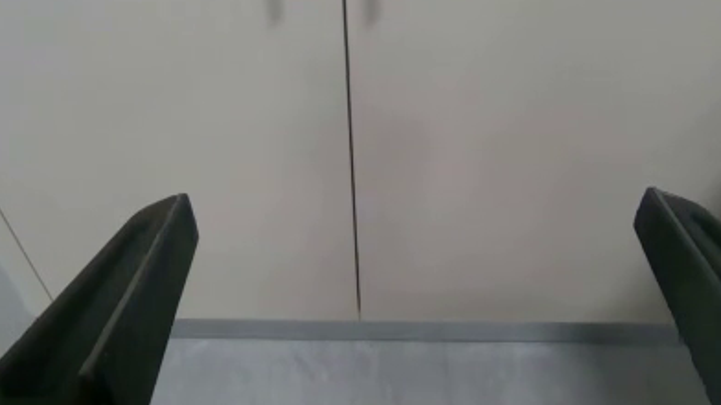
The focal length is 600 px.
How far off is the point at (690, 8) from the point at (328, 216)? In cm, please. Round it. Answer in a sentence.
The point at (328, 216) and the point at (690, 8) sit about 41 cm from each other.
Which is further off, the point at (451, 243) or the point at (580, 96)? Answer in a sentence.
Ranking the point at (451, 243) and the point at (580, 96) by depth, the farther comes out as the point at (451, 243).
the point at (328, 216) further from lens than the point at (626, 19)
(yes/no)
Yes.
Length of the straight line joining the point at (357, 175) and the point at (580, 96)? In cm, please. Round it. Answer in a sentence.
Measured point to point, the point at (357, 175) and the point at (580, 96) are 24 cm apart.
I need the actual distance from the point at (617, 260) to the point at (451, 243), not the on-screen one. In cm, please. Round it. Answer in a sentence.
Going straight from the point at (617, 260) to the point at (451, 243) covers 21 cm.
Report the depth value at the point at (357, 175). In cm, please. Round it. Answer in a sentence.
The range from the camera to the point at (357, 175) is 65 cm.
